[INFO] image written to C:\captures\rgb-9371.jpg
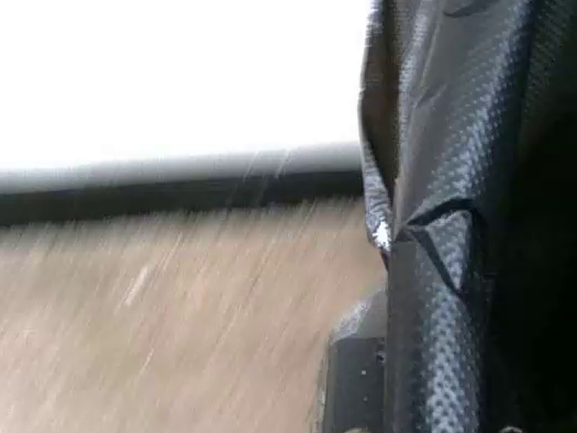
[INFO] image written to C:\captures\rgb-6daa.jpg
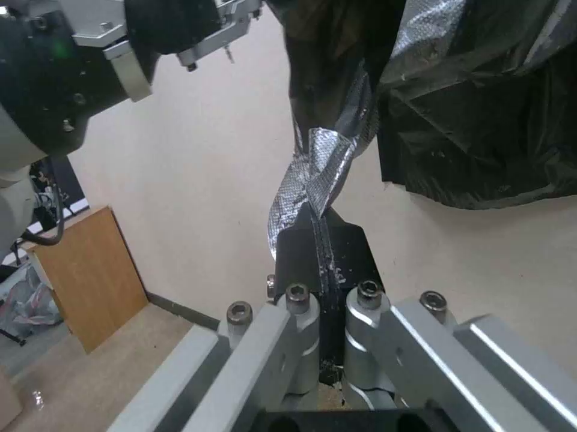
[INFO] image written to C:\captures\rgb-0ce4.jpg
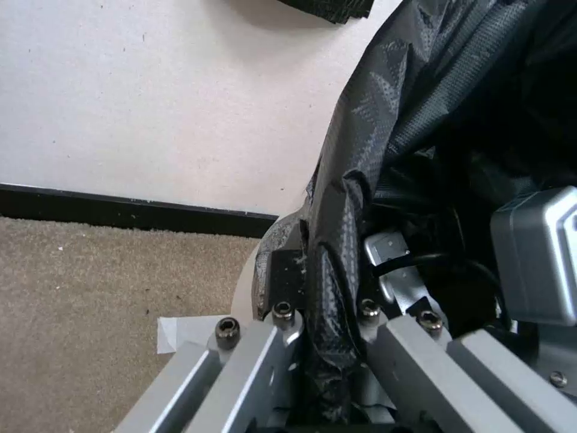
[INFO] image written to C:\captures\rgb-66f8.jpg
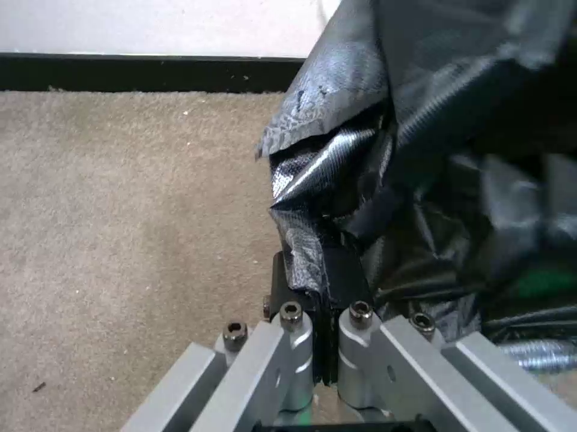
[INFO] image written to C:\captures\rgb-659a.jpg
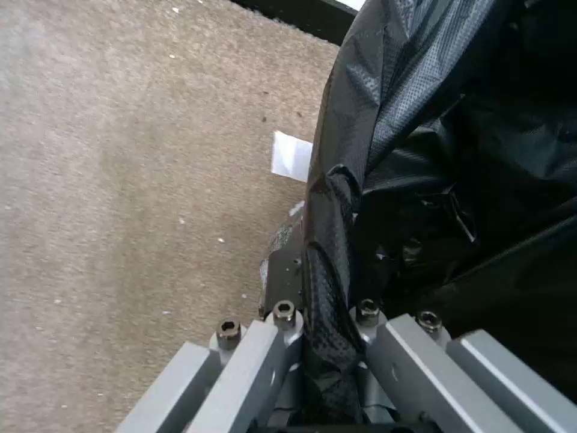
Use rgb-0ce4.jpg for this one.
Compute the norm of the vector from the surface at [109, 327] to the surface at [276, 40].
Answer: around 41.7 cm
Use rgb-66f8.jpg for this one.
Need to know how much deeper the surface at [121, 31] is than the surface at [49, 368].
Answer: around 17.5 cm
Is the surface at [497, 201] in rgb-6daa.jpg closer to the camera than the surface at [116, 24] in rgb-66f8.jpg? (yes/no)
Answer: yes
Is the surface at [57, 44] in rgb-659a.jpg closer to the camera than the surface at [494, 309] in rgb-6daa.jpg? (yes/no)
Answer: yes
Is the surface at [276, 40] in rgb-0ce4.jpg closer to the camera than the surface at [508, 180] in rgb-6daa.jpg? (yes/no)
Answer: no
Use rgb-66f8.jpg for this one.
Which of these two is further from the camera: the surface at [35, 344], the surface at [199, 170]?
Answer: the surface at [199, 170]
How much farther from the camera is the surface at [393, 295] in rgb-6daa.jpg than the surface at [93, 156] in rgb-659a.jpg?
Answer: 18.8 cm
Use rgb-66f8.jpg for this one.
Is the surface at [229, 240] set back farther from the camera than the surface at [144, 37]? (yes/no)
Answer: no
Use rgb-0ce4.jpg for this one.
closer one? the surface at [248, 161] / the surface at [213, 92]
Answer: the surface at [213, 92]
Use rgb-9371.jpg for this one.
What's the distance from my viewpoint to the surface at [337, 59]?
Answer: around 44.0 cm
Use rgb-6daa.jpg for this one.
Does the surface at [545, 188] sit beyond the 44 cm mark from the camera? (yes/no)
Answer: no
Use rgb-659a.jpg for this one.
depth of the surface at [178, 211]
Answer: around 34.5 cm
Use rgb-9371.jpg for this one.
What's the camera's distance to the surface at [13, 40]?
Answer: around 42.0 cm
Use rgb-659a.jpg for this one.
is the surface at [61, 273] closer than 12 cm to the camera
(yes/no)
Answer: no
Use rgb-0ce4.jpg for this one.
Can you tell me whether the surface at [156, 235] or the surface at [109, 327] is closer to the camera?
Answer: the surface at [109, 327]
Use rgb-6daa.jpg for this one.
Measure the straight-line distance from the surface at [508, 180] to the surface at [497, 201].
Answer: around 2.5 cm
